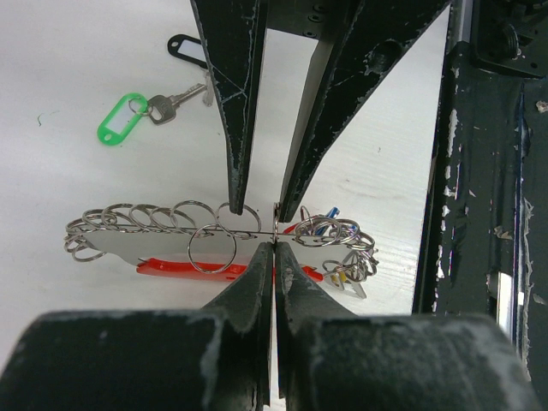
Prompt: Is distance camera to the oblong green plastic key tag at (122, 118) smaller than 19 inches?
Response: Yes

Prompt: Distance of the oblong green plastic key tag at (122, 118) relative to the white tabletop at (60, 170)? Report lengths in inches. A rough figure will do.
Response: 2 inches or so.

Prompt: the depth at the black plastic tag at (187, 48)? Report lengths in inches. A rough figure will do.
Response: Its depth is about 11 inches.

Prompt: is the spot at (113, 24) behind the white tabletop at (60, 170) depth-wise
Response: Yes

